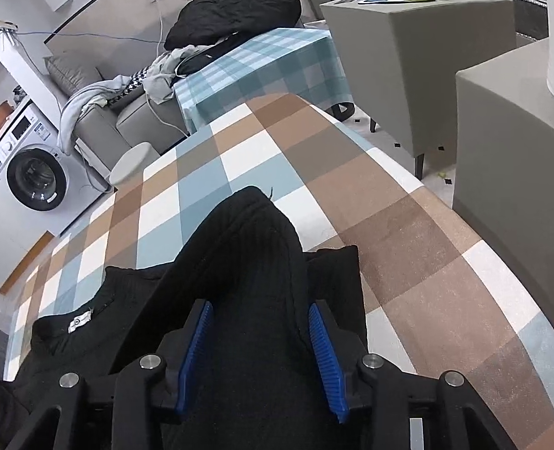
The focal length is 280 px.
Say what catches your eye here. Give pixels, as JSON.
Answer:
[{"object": "sleeve", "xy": [248, 254]}]

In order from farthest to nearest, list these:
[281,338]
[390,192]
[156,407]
[390,192], [281,338], [156,407]

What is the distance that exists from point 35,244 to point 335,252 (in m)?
2.602

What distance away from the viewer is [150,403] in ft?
0.188

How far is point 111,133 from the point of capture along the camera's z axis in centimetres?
132.9

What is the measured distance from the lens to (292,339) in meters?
0.151

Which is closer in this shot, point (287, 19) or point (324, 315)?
point (324, 315)

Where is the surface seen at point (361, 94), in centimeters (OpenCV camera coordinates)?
(26.3, -40.3, 77.2)

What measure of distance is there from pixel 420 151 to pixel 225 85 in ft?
2.053

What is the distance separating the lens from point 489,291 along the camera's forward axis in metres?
0.130

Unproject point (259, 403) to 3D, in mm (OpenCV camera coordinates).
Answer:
(-8, 96, 129)

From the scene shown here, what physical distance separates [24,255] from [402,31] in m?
2.856

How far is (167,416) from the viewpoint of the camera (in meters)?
0.059

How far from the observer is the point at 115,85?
129.1cm

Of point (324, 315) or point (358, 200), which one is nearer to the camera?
point (324, 315)

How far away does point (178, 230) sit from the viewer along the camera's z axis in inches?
11.25

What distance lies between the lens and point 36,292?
373 mm

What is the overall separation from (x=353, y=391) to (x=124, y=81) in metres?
1.800
